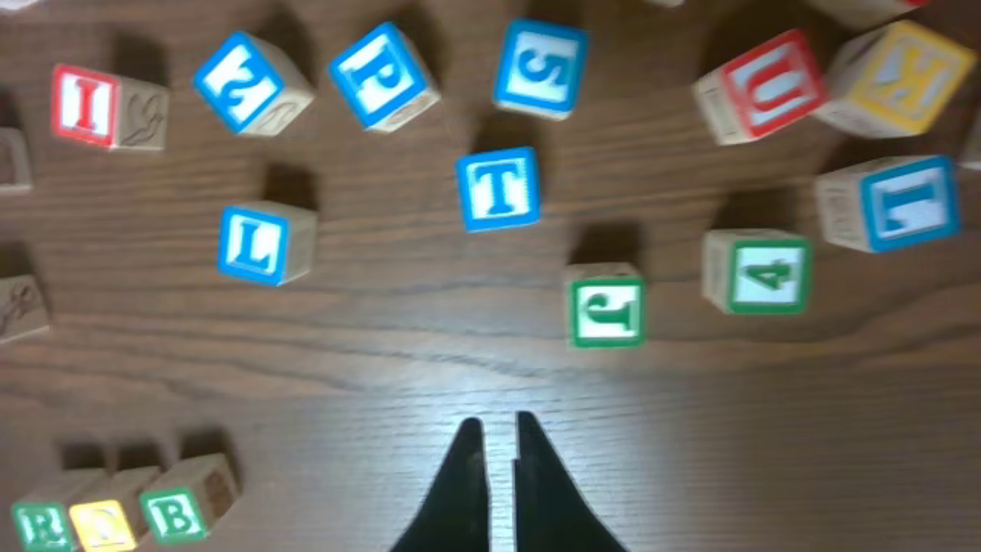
**Question:** Would you say the green-lettered cube located at (x=754, y=259) is less than 27 centimetres from the gripper's fingertips? Return a boolean.
**Answer:** True

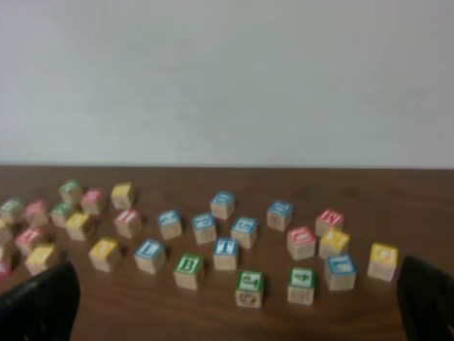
**Question:** Would you say the green block located at (x=189, y=263) is less than 80 centimetres from the gripper's fingertips? Return a boolean.
**Answer:** True

